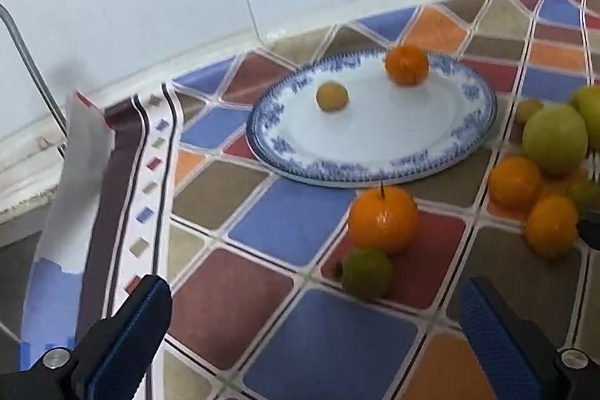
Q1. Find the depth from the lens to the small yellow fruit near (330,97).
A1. 34.1cm

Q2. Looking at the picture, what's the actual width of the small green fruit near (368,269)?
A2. 2.6cm

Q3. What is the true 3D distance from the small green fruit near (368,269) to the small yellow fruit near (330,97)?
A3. 19.2cm

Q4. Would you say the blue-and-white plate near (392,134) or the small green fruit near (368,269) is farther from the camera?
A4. The blue-and-white plate

